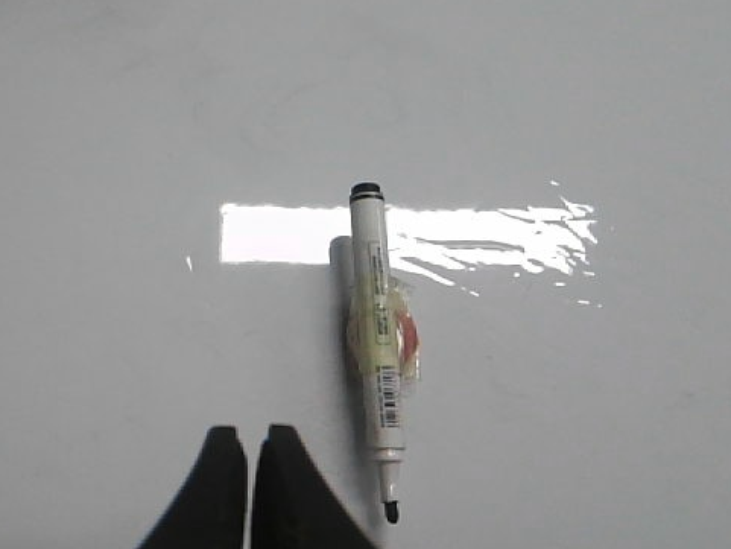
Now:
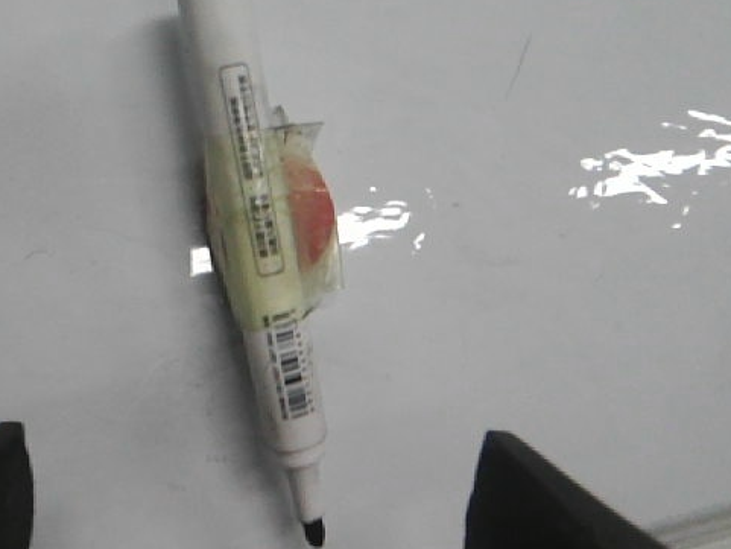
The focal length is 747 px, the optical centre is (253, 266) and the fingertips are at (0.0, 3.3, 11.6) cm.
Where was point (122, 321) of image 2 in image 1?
[290, 377]
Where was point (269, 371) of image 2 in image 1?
[376, 397]
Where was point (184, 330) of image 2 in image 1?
[324, 391]
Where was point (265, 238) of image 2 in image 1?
[382, 325]
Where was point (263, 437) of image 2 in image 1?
[366, 444]
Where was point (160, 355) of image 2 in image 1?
[308, 401]
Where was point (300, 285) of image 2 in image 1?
[398, 354]
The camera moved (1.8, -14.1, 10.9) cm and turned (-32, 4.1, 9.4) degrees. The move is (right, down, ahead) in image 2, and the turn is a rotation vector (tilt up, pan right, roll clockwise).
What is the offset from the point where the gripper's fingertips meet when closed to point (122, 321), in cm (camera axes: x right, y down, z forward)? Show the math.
Match in image 1: (290, 377)
Lens distortion: small
With the camera's turn undone = (290, 377) rotated by (32, -4.1, -9.4) degrees = (218, -61)
Parallax in y = -61 - 321 = -382 px
Pixels from centre = -61 - 266 = -327 px
Depth = (focal length * move down - pixels from centre * move ahead) / parallax = (747 * (-14.1) - (-327) * 10.9) / (-382) = (-10532.7 - (-3564.3)) / (-382) = -6968.4 / (-382) = 18.2 cm
Right of the camera = (x - centre x) * depth / focal length = (122 - 253) * 18.2 / 747 = -3.2 cm
Down from the camera = (y - centre y) * depth / focal length = (321 - 266) * 18.2 / 747 = 1.3 cm
Offset = (right, down, depth) - fingertips = (-3.2, 1.3, 18.2) - (0.0, 3.3, 11.6) = (-3.2, -2.0, 6.6) cm
Is that point where the fingertips would close? no
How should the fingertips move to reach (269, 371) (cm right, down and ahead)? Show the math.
Match in image 1: (376, 397)
Lens distortion: small
With the camera's turn undone = (376, 397) rotated by (32, -4.1, -9.4) degrees = (311, -54)
Parallax in y = -54 - 371 = -425 px
Pixels from centre = -54 - 266 = -320 px
Depth = (focal length * move down - pixels from centre * move ahead) / parallax = (747 * (-14.1) - (-320) * 10.9) / (-425) = (-10532.7 - (-3488)) / (-425) = -7044.7 / (-425) = 16.6 cm
Right of the camera = (x - centre x) * depth / focal length = (269 - 253) * 16.6 / 747 = 0.4 cm
Down from the camera = (y - centre y) * depth / focal length = (371 - 266) * 16.6 / 747 = 2.3 cm
Offset = (right, down, depth) - fingertips = (0.4, 2.3, 16.6) - (0.0, 3.3, 11.6) = (0.4, -1.0, 5.0) cm
Is that point where the fingertips would close? no
